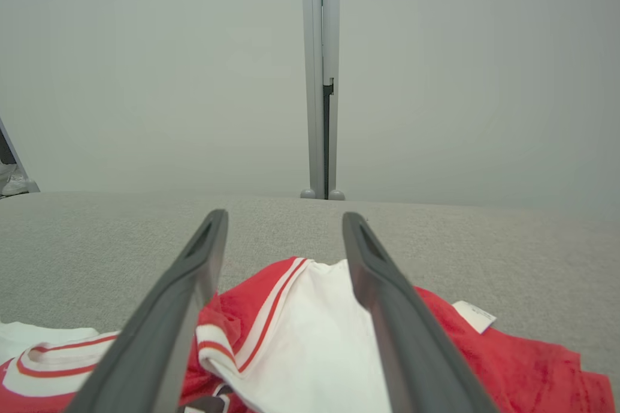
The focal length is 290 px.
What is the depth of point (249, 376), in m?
0.16
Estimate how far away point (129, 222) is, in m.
0.39
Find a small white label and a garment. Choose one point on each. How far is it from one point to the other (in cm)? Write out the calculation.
Small white label: pixel (480, 319), depth ≈ 21.5 cm
Garment: pixel (286, 346), depth ≈ 18.0 cm
Offset across the image ≈ 14.5 cm
Depth offset = 21.5 − 18.0 = 3.5 cm
Straight-line distance = √(offset across the image² + depth offset²) = √(14.5² + 3.5²) = 14.9 cm
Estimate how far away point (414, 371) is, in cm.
5.7
